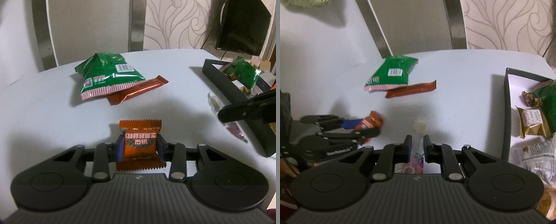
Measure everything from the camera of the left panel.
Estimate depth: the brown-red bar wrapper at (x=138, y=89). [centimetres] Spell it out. Twenty-four centimetres.
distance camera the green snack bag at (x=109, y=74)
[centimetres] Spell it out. Twenty centimetres.
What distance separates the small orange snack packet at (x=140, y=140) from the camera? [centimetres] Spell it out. Fourteen centimetres.
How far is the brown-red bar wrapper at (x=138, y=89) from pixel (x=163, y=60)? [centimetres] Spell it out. Nineteen centimetres.
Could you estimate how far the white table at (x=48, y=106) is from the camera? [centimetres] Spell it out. Twenty-one centimetres.
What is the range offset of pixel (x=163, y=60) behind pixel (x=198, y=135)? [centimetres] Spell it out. Eighteen centimetres.
